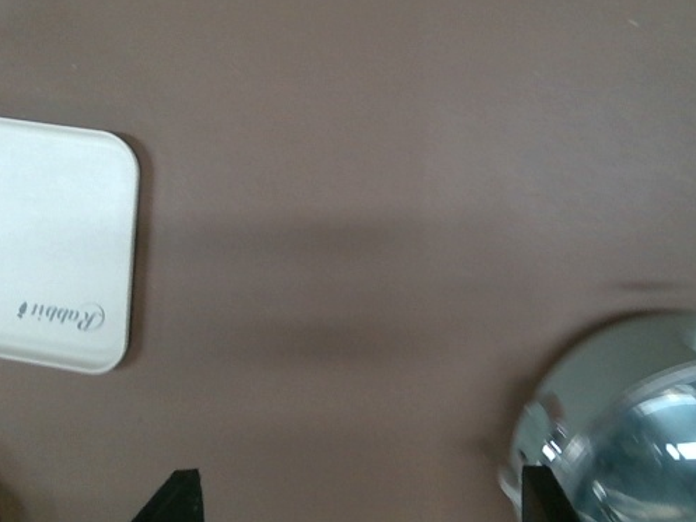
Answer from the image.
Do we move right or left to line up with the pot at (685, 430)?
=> right
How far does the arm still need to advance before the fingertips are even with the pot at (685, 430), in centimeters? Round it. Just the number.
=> 24
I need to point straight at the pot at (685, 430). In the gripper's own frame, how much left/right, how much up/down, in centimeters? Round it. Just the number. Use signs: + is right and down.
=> (23, 8)
